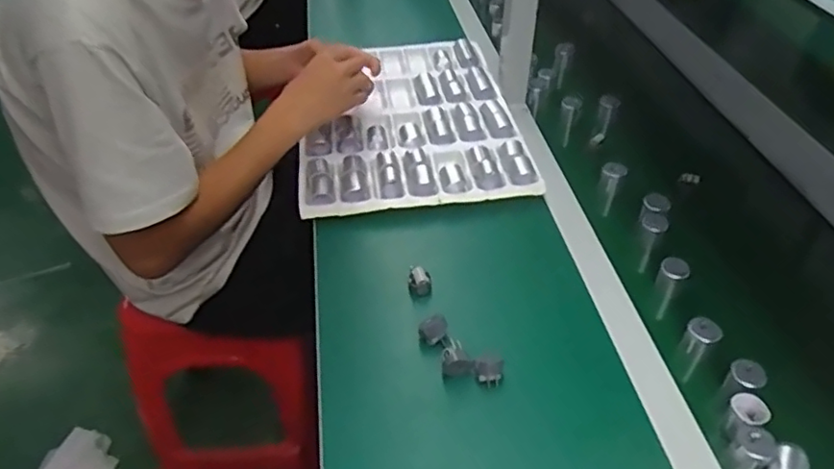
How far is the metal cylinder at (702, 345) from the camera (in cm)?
61.7
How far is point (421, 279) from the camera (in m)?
0.67
